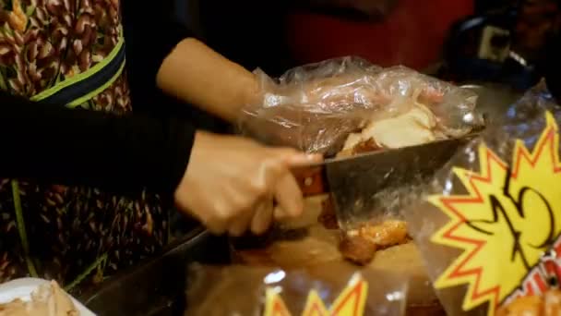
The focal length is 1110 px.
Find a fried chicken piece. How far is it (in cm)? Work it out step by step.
Pixel: (372, 240)
Opposite edges: (340, 252), (406, 227)
Size in pixels = sqrt((406 - 340)**2 + (252 - 227)**2) = 71 px
True size ~ 8.0 cm
Distance from the camera = focal length * true size / size in pixels = 1110 * 8.0 / 71 = 125.1 cm
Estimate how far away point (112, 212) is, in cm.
129.5
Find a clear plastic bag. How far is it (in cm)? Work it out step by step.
Pixel: (350, 103)
Opposite edges: (244, 109), (475, 96)
Size in pixels = sqrt((475 - 244)**2 + (109 - 96)**2) = 231 px
True size ~ 29.2 cm
Distance from the camera = focal length * true size / size in pixels = 1110 * 29.2 / 231 = 140.3 cm
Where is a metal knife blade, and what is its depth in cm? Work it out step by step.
Pixel: (372, 176)
Opposite edges: (305, 196), (473, 137)
Size in pixels = sqrt((473 - 305)**2 + (196 - 137)**2) = 178 px
True size ~ 20.6 cm
Distance from the camera = focal length * true size / size in pixels = 1110 * 20.6 / 178 = 128.5 cm
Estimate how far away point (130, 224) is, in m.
1.33
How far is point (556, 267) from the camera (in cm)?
109.3
